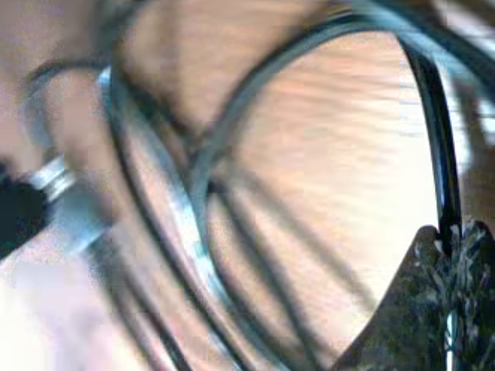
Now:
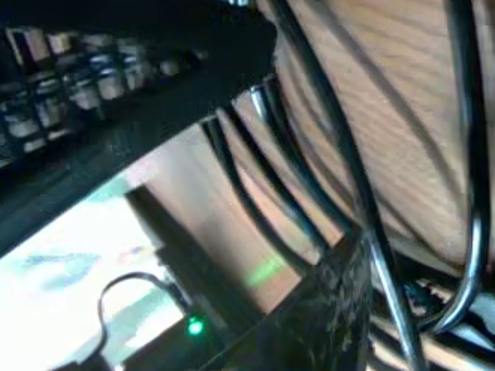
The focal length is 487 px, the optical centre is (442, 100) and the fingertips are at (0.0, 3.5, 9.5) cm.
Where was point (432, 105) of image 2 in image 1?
[369, 268]
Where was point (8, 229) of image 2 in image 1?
out of view
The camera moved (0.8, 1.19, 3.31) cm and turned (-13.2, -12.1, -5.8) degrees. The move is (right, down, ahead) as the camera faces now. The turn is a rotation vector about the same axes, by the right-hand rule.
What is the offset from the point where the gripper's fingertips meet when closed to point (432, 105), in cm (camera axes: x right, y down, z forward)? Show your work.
In image 1: (369, 268)
Lens distortion: small
Without the rotation = (369, 268) rotated by (13.2, 12.1, 5.8) degrees = (464, 146)
Parallax in y = 146 - 105 = 41 px
Pixels from centre = 146 - 100 = 46 px
Depth = (focal length · move down - pixels from centre · move ahead) / parallax = (487 · 1.19 - 46 · 3.31) / 41 = (579.53 - 152.26) / 41 = 427.27 / 41 = 10.4 cm
Right of the camera = (x - centre x) · depth / focal length = (432 - 442) · 10.4 / 487 = -0.2 cm
Down from the camera = (y - centre y) · depth / focal length = (105 - 100) · 10.4 / 487 = 0.1 cm
From the fingertips = (right, down, depth) - fingertips = (-0.2, 0.1, 10.4) - (0.0, 3.5, 9.5) = (-0.2, -3.4, 0.9) cm
Between the fingers? no
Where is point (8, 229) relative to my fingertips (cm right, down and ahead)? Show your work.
In image 1: out of view, so can't triangulate
Depth by eye ≈ 8.3 cm
Right of the camera = (x - centre x) · depth / focal length = (8 - 442) · 8.3 / 487 = -7.4 cm
Down from the camera = (y - centre y) · depth / focal length = (229 - 100) · 8.3 / 487 = 2.2 cm
From the fingertips = (right, down, depth) - fingertips = (-7.4, 2.2, 8.3) - (0.0, 3.5, 9.5) = (-7.4, -1.3, -1.2) cm
Between the fingers? no
